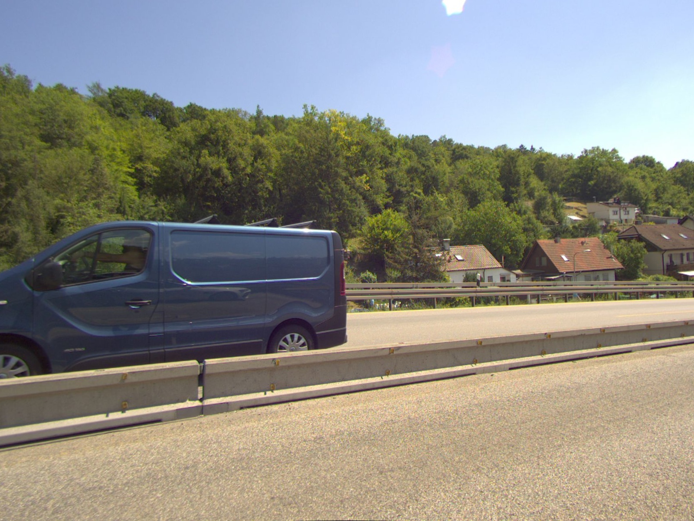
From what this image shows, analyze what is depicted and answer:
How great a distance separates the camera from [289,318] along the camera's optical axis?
5.70 meters

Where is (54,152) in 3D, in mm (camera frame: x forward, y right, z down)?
(44995, -30714, -10911)

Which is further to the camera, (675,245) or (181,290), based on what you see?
(675,245)

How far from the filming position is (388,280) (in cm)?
655

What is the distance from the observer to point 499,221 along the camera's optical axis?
215 feet

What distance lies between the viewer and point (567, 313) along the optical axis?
530 inches

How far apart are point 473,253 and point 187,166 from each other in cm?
4503

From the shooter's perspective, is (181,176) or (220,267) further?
(181,176)

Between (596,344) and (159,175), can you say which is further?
(159,175)

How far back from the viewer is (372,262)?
6.44m

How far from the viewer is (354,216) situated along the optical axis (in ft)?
223

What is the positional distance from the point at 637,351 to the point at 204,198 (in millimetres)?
70526

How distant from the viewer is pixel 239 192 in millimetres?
70455

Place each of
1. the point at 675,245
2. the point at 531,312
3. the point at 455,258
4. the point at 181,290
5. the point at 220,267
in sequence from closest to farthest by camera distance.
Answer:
the point at 181,290
the point at 220,267
the point at 531,312
the point at 455,258
the point at 675,245

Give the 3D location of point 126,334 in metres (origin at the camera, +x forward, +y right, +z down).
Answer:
(4.79, -2.47, 0.79)

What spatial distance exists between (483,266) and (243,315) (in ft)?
177

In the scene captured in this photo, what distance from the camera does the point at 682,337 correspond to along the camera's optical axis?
9001 millimetres

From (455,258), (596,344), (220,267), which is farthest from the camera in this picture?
(455,258)

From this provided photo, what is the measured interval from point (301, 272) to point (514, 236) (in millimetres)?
65827

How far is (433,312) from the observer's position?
43.0ft

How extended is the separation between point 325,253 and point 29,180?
4431cm

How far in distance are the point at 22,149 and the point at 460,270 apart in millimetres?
51506

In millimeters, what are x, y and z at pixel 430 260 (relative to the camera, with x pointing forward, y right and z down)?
(43298, 8451, -8)
